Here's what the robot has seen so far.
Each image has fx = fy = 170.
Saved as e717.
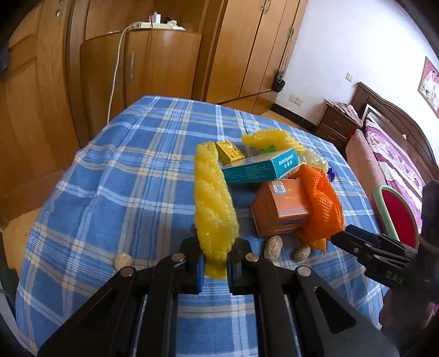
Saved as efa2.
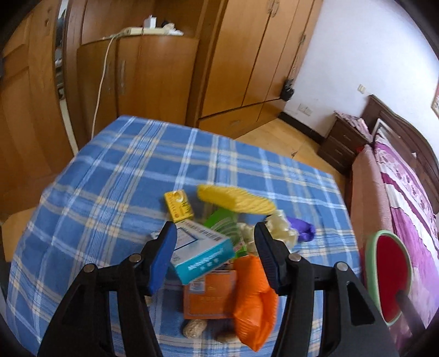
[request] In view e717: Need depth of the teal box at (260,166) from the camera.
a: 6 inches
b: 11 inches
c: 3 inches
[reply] a
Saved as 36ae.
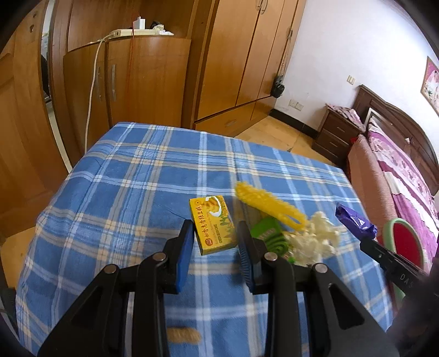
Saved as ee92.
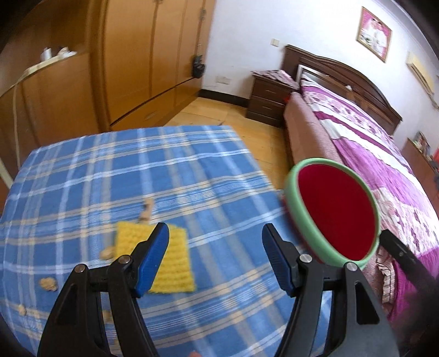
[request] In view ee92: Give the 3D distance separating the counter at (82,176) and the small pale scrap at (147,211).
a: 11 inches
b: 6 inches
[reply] b
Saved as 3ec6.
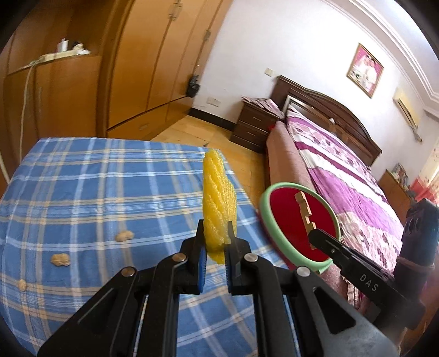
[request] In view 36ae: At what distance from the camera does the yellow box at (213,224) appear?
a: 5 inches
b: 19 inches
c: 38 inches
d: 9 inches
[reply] a
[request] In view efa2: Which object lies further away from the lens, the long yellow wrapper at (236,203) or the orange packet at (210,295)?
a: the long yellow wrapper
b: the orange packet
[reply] a
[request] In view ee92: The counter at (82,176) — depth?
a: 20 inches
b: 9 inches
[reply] b
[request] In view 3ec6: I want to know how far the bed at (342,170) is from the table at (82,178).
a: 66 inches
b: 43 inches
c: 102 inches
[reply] a
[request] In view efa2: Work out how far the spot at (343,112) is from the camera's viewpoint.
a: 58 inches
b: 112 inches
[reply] a
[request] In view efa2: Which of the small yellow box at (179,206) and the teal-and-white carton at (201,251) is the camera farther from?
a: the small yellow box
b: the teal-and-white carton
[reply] a
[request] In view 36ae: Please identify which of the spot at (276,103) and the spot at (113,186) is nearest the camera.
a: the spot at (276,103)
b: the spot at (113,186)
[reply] b
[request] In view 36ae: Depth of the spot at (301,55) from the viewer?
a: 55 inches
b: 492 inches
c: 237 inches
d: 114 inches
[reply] a
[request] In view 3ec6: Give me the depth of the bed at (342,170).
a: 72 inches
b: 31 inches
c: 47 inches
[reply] c
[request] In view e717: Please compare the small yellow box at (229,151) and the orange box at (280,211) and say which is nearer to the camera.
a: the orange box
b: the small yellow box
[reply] a
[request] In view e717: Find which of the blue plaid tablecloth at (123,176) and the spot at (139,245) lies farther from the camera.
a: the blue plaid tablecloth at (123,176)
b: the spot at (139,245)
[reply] a
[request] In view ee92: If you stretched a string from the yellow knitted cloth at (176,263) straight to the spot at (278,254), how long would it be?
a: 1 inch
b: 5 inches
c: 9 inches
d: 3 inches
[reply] b
